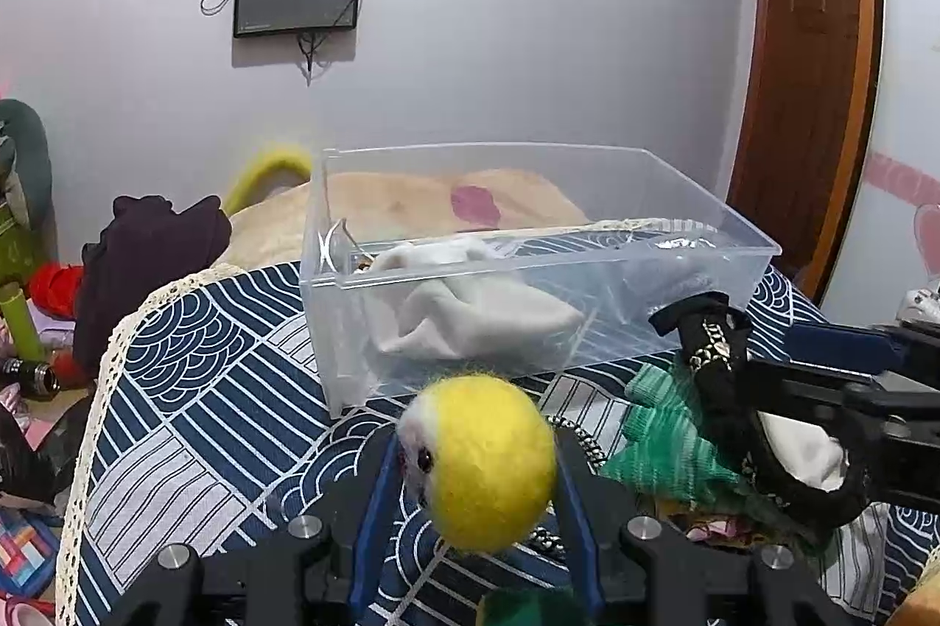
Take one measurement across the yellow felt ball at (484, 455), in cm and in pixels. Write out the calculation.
Real size: about 3.5 cm
Edges: (422, 499), (541, 416)
Size in pixels = sqrt((541 - 422)^2 + (499 - 416)^2) = 145 px
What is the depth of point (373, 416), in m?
0.203
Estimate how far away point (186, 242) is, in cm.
62.5
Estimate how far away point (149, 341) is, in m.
0.218
